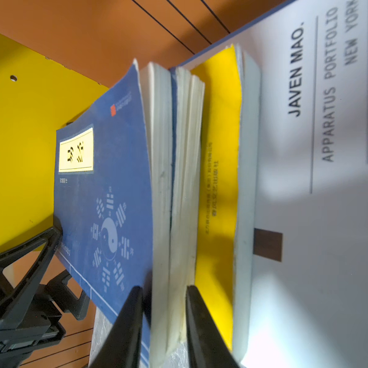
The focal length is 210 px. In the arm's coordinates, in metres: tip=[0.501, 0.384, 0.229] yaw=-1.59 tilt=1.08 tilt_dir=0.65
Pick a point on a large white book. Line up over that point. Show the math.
Large white book: at (354, 191)
Where the gripper would land: (160, 296)
Offset right in the image ≈ 0.070 m
Offset up in the image ≈ 0.038 m
Image right, in the arm's axes = (cos(yaw), sin(yaw)) = (cos(-1.59), sin(-1.59)) = (-0.019, -1.000)
Image up, in the arm's axes = (-sin(yaw), cos(yaw)) = (1.000, -0.019)
Move = offset right × image right + offset up × image up = 0.070 × (-0.019, -1.000) + 0.038 × (1.000, -0.019) = (0.037, -0.071) m
Target = tip + move = (0.501, 0.384) + (0.037, -0.071) = (0.538, 0.313) m
Length of the move = √(0.037² + (-0.071)²) = 0.080 m
Lined up to begin with (within 0.02 m)? 0.080 ≥ 0.02, so no
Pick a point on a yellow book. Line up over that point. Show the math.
Yellow book: at (220, 159)
Where the gripper would land: (160, 296)
Offset right in the image ≈ 0.026 m
Offset up in the image ≈ 0.060 m
Image right, in the arm's axes = (cos(yaw), sin(yaw)) = (cos(-1.59), sin(-1.59)) = (-0.019, -1.000)
Image up, in the arm's axes = (-sin(yaw), cos(yaw)) = (1.000, -0.019)
Move = offset right × image right + offset up × image up = 0.026 × (-0.019, -1.000) + 0.060 × (1.000, -0.019) = (0.060, -0.027) m
Target = tip + move = (0.501, 0.384) + (0.060, -0.027) = (0.561, 0.357) m
Length of the move = √(0.060² + (-0.027)²) = 0.066 m
Lined up to begin with (within 0.02 m)? 0.066 ≥ 0.02, so no
